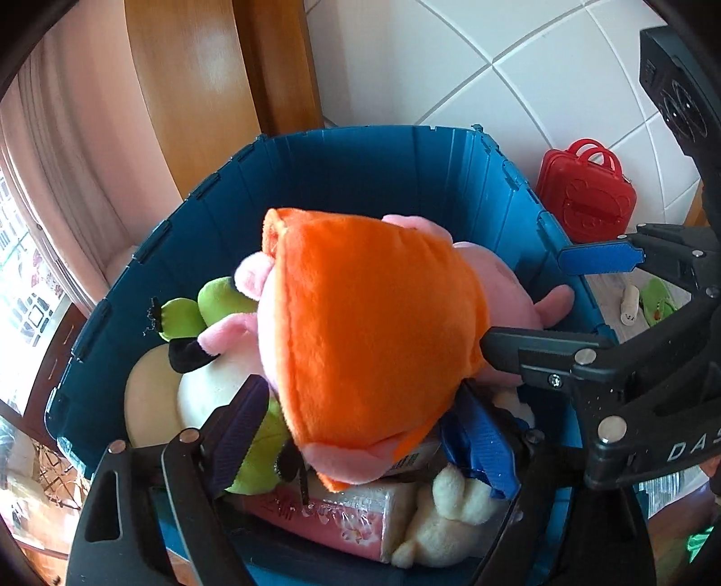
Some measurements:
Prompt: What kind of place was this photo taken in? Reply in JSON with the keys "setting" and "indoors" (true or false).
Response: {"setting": "a room with a curtained window and a white wall with diagonal lines", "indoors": true}

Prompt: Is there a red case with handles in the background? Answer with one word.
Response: Yes

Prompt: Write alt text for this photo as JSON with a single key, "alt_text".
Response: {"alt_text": "A black gripper holds a pink and orange plush toy over a blue container of other soft toys."}

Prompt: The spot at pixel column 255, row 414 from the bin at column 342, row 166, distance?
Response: 470 mm

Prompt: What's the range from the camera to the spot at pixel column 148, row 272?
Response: 227 mm

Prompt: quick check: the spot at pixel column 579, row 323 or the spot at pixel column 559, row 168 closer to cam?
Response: the spot at pixel column 579, row 323

